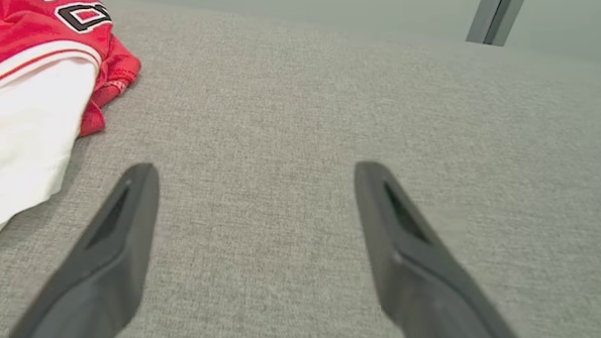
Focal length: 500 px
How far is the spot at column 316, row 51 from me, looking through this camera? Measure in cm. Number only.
39.5

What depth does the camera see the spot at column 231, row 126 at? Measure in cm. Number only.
28.6

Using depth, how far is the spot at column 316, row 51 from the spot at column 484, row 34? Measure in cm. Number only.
49.9

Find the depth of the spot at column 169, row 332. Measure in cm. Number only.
18.6

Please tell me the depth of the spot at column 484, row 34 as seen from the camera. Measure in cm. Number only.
79.2

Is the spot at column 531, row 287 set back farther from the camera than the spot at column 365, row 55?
No.

